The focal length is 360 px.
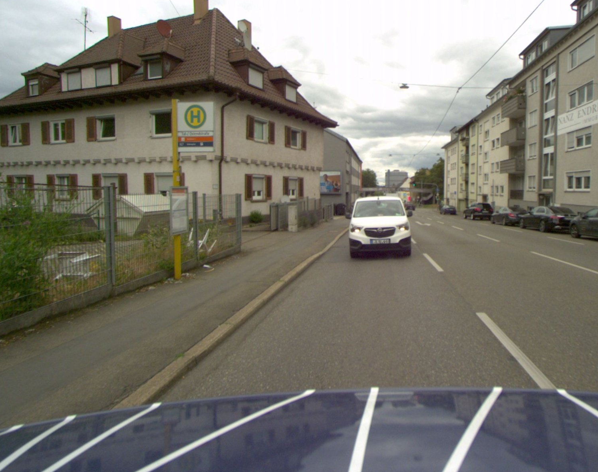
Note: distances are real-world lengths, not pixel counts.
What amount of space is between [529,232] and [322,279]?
52.4 ft

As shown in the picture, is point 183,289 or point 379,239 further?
point 379,239

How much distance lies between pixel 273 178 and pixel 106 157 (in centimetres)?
803

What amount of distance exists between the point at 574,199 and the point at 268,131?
19.9 metres

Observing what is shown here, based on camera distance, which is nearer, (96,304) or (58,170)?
(96,304)

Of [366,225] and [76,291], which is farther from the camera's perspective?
[366,225]

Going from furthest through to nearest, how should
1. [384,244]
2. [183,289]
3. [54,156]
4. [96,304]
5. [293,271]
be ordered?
1. [54,156]
2. [384,244]
3. [293,271]
4. [183,289]
5. [96,304]

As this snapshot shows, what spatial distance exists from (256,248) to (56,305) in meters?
7.61

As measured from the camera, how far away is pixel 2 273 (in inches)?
175

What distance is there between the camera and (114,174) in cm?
2038

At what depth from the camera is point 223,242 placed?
408 inches

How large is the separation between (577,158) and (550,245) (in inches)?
513

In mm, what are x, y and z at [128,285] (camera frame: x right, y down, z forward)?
(-2677, 784, 6847)

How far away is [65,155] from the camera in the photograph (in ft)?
72.4

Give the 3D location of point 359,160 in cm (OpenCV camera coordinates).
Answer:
(1178, -1411, 6640)

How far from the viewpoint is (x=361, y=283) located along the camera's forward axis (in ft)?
25.5

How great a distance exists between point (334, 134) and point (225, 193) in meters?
27.5

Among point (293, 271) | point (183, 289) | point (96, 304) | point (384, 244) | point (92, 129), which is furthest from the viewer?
point (92, 129)

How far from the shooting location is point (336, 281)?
26.7 feet

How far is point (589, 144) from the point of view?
1953 cm

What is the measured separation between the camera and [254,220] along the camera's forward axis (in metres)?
19.1

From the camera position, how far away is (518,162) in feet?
93.4

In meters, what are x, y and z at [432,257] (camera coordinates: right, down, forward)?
(4.00, 0.66, 10.29)
